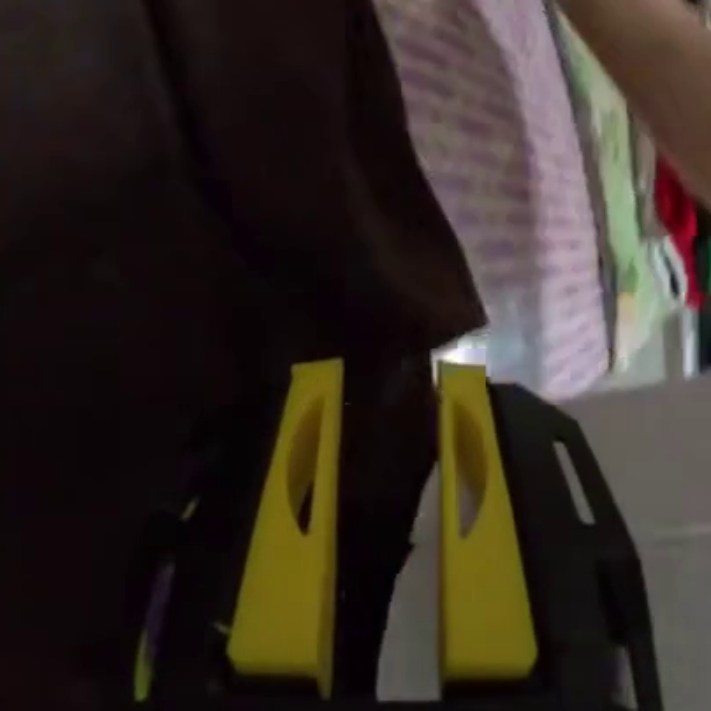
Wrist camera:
[request] distance from camera to the spot at <354, 127> in centimeters? Just the number.
[reply] 24.7
[request] distance from camera to the spot at <205, 46> in centimeters? Just the number.
[reply] 18.6
[request] distance from camera to the spot at <229, 178> in centimeters? Just the number.
[reply] 20.4
[request] distance from camera to the spot at <11, 256> in centimeters? Just the number.
[reply] 14.4
[request] distance from camera to the spot at <280, 132> in centimeters? Just the number.
[reply] 21.3
[request] distance from camera to the spot at <301, 146> in centimeters? Just the number.
[reply] 22.0
[request] how far away is the spot at <97, 222> from the camera in this shot
Answer in centimeters. Just the number.
[reply] 16.8
